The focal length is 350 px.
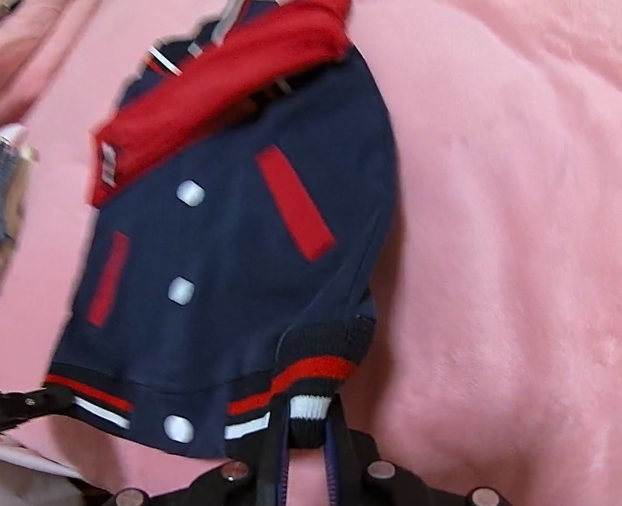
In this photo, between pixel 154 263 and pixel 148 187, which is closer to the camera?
pixel 154 263

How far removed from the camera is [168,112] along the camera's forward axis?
0.920 feet

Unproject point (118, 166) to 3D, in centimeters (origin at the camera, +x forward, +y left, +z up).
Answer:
(30.1, 19.1, 9.5)

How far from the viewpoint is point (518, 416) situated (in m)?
0.120

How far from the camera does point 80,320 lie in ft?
0.883

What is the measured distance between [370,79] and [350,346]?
17.1 cm

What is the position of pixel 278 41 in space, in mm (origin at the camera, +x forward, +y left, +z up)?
(238, 24, 172)

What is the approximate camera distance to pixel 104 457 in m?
0.233

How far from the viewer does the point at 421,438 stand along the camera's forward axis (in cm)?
13.6

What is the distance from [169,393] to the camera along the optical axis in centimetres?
20.0

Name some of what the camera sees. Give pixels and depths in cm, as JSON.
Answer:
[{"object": "jacket", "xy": [237, 265], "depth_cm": 19.9}]

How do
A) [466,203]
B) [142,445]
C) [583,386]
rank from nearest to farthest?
[583,386] < [466,203] < [142,445]

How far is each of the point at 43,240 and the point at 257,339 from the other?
419 mm

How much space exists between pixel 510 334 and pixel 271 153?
17.1 cm

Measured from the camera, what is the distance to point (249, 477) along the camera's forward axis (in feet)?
0.227

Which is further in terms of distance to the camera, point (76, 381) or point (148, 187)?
point (148, 187)

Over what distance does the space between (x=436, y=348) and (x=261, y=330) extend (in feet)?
0.304

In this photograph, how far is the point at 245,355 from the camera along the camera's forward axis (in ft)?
0.602
